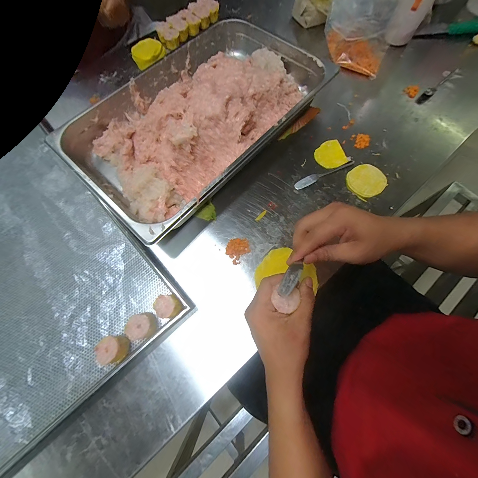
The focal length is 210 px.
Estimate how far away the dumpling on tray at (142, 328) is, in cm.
34.1
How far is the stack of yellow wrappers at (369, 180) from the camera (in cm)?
43.0
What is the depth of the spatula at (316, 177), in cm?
43.4
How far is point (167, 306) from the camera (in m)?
0.34
